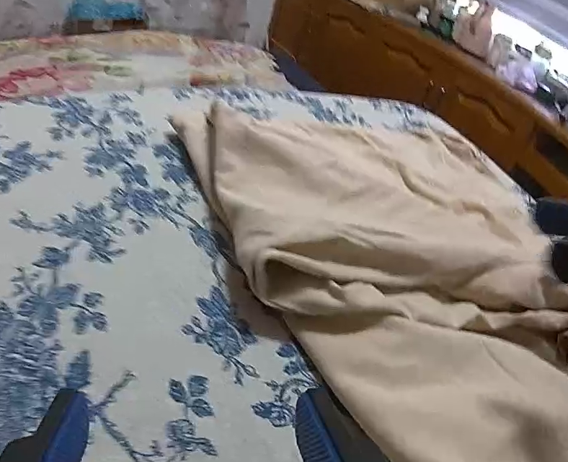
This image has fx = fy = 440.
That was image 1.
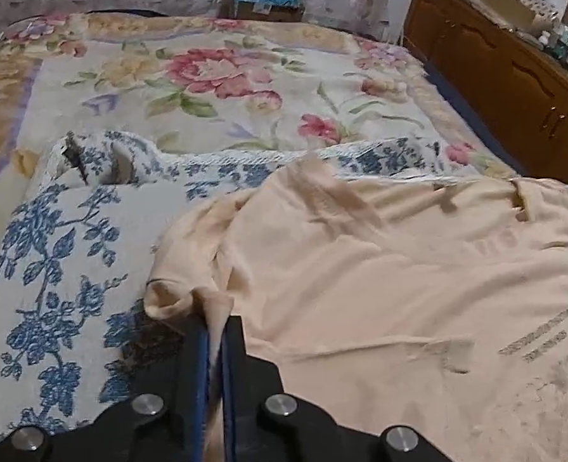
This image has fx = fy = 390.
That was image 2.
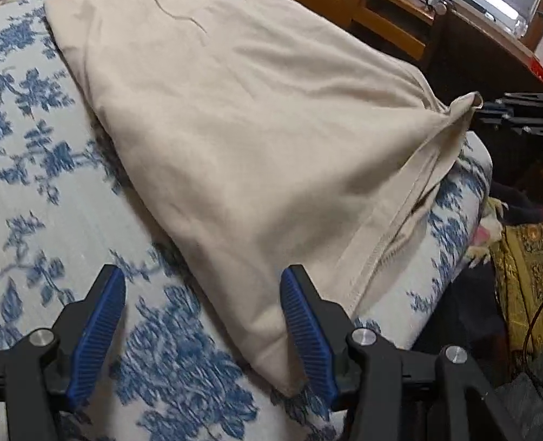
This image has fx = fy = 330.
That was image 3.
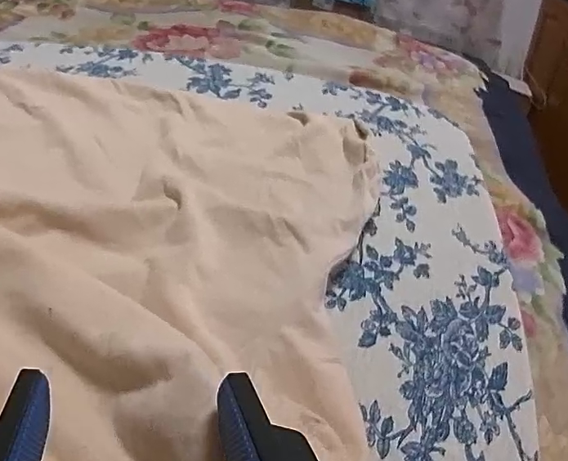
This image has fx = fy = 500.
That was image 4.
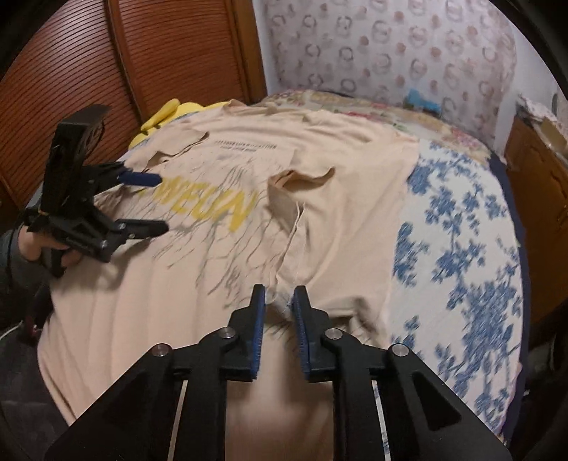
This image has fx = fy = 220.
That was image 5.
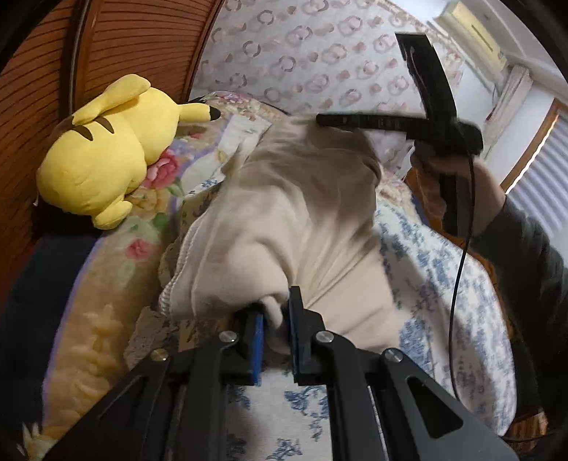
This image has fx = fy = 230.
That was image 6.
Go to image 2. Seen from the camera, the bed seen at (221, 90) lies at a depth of eighty-three centimetres.
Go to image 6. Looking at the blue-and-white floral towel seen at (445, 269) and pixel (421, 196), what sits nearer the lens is the blue-and-white floral towel seen at (445, 269).
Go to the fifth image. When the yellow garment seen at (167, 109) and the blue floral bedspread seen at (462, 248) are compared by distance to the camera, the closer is the blue floral bedspread.
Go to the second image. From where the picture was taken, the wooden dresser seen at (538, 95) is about one hundred twenty-eight centimetres away.
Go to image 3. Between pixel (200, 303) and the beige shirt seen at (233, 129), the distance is eight centimetres.
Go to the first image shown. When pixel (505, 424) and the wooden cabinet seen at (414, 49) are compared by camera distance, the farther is the wooden cabinet seen at (414, 49).
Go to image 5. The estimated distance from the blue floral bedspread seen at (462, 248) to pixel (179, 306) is twenty-four centimetres.
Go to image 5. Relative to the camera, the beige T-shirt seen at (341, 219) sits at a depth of seventeen centimetres.
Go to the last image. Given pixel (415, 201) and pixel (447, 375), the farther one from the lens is pixel (415, 201).
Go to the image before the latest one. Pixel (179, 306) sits fourteen centimetres from the camera.
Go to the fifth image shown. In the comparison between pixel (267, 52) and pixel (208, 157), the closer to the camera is pixel (208, 157).
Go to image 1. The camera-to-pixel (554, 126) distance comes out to one hundred sixteen centimetres.
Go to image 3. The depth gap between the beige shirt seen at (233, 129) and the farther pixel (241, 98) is three centimetres.
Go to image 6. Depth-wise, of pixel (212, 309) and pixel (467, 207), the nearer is pixel (212, 309).
